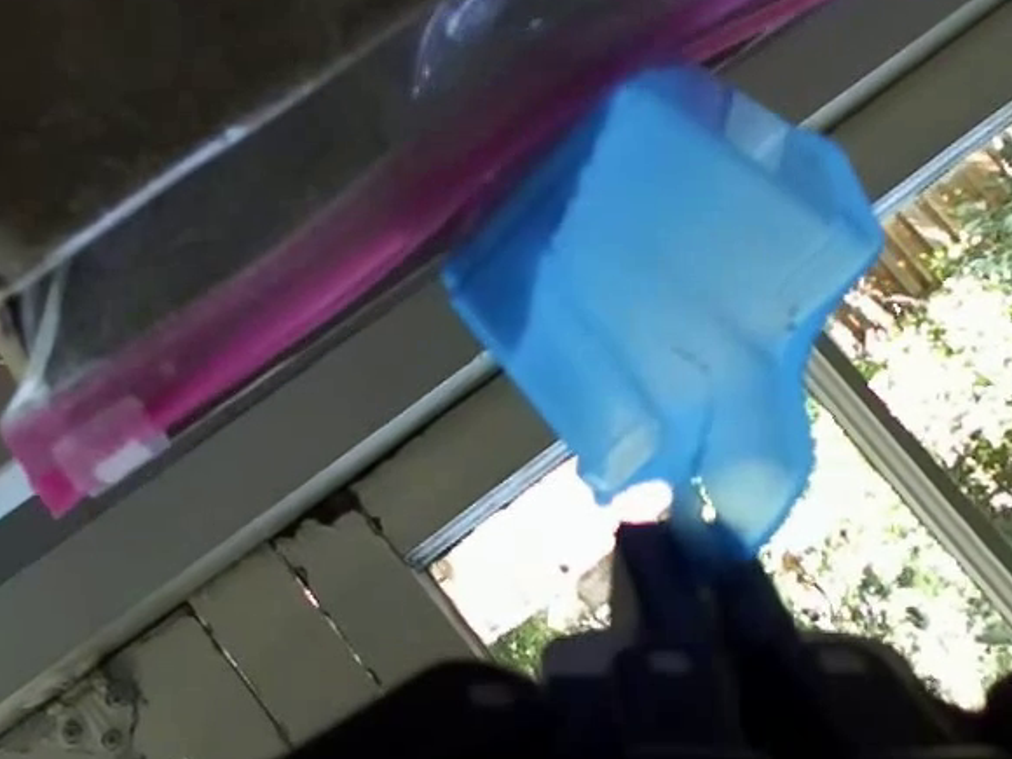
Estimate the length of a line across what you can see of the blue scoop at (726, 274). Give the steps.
Real size ≈ 4.8 cm
Edges: (567, 444), (840, 154)
Size in pixels = √((840 - 567)² + (444 - 154)²) = 398 px
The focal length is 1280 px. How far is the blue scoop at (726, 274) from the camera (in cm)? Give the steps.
Depth = focal length · real size / size in pixels = 1280 · 4.8 / 398 = 15.4 cm
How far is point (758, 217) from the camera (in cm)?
15.2
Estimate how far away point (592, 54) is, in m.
0.20
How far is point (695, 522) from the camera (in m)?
0.16
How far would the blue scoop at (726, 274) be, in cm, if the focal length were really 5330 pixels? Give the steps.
Depth = focal length · real size / size in pixels = 5330 · 4.8 / 398 = 64.3 cm
